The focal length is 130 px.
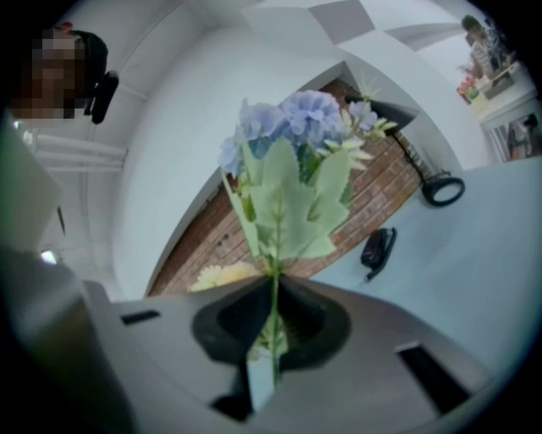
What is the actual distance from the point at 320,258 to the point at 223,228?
21.46 inches

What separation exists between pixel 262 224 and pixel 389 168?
66.4 centimetres

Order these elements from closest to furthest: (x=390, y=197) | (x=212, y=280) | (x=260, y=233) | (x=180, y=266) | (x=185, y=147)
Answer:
(x=260, y=233), (x=212, y=280), (x=390, y=197), (x=185, y=147), (x=180, y=266)

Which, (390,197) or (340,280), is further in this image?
(390,197)

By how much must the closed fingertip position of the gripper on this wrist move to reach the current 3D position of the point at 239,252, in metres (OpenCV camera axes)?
(-0.188, 0.170, 0.574)

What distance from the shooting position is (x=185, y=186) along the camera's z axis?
592mm

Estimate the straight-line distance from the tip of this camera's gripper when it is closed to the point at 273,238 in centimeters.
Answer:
3.4

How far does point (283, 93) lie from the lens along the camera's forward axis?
417mm

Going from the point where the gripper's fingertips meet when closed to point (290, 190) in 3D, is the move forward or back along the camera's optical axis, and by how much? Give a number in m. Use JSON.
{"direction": "back", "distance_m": 0.021}

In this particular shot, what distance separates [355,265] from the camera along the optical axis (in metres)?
0.41

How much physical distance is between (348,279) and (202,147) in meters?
0.84

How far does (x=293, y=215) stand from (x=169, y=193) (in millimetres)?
855

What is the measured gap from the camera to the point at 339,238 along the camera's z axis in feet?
1.74

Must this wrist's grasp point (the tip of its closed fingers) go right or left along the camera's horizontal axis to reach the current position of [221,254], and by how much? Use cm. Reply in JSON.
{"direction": "left", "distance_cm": 31.3}

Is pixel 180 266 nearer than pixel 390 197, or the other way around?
pixel 390 197

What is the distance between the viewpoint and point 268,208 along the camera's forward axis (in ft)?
0.31

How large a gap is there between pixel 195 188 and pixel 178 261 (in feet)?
2.37

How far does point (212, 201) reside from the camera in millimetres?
705

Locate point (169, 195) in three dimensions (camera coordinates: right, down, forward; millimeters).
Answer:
(-631, -103, 641)

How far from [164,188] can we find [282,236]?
2.991ft

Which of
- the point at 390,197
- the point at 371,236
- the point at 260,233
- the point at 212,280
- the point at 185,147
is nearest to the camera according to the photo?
the point at 260,233

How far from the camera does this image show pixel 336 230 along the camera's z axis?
1.746 ft

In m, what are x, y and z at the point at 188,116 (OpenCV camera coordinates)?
(-0.515, -0.577, 0.572)

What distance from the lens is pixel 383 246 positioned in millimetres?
326

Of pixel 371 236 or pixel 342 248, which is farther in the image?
pixel 342 248

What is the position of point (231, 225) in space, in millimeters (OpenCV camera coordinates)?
(-235, 70, 682)

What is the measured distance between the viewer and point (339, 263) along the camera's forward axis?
1.649 feet
